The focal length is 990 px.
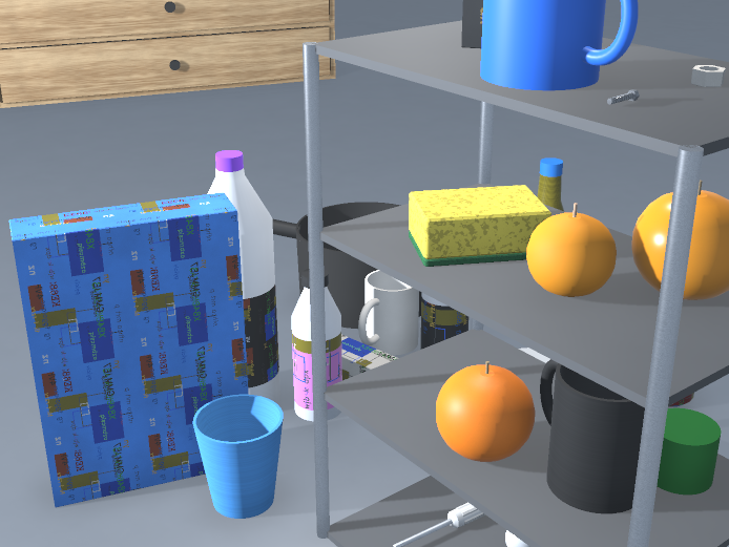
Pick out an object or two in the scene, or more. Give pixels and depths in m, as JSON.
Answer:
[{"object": "sponge", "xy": [474, 224], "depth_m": 0.760}, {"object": "mug", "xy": [590, 441], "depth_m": 0.720}, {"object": "screwdriver", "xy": [453, 520], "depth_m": 0.964}]

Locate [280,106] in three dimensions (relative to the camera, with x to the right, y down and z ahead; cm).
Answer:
(-20.8, -41.6, 245.3)

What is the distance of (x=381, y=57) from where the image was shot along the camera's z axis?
28.70 inches

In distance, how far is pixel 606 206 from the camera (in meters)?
1.80

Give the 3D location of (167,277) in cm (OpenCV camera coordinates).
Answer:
(-19.2, 0.4, 96.1)

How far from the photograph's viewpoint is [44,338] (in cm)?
94.0

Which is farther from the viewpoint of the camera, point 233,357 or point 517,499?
point 233,357

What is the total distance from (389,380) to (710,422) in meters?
0.29

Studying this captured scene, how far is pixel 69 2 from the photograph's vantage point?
2395 millimetres

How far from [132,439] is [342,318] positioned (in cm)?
42.3

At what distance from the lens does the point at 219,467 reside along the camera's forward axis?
0.97 metres

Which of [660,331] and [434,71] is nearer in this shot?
[660,331]

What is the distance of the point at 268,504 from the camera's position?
1009mm

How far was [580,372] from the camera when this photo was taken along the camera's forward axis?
0.63m

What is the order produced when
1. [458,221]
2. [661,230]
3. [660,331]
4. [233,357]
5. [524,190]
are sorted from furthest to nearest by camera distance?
1. [233,357]
2. [524,190]
3. [458,221]
4. [661,230]
5. [660,331]

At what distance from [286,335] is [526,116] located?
1220mm

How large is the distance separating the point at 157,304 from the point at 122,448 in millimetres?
163

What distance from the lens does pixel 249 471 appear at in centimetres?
96.7
